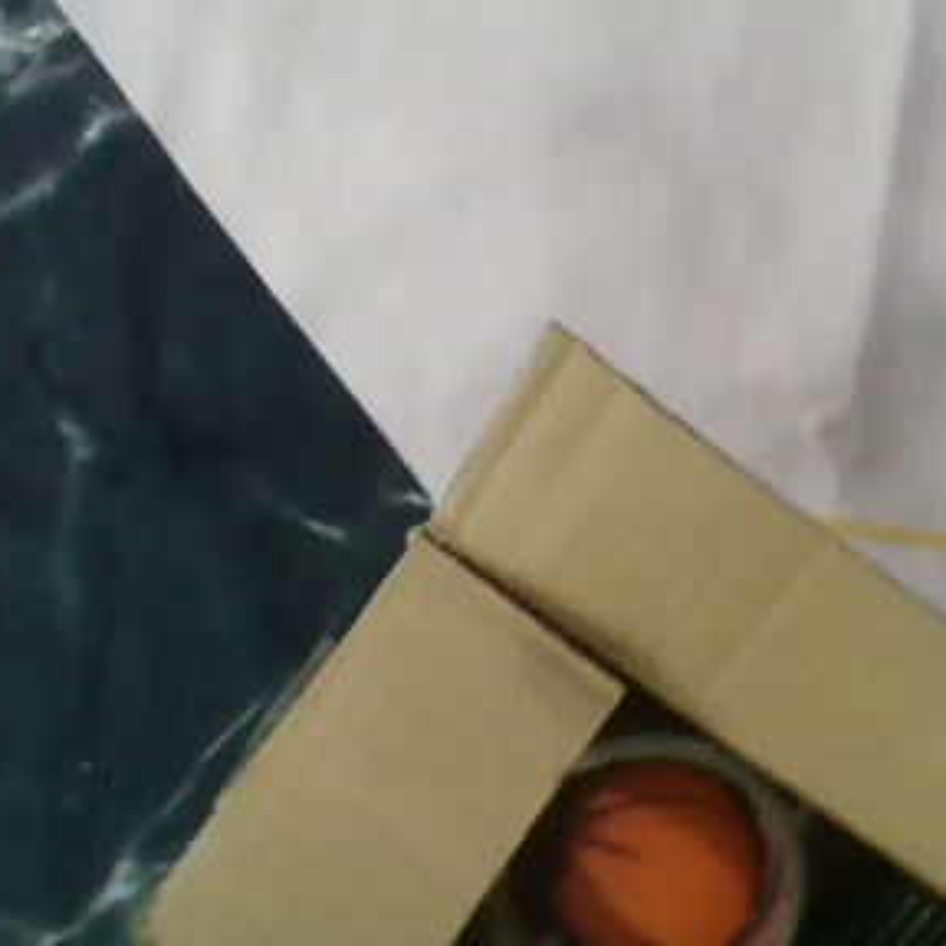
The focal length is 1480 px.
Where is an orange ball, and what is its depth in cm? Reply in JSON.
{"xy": [665, 852], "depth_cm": 40.2}
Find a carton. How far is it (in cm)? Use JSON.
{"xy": [612, 573], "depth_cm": 30.9}
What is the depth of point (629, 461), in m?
0.300
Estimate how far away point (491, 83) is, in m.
0.459
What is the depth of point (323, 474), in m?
0.460
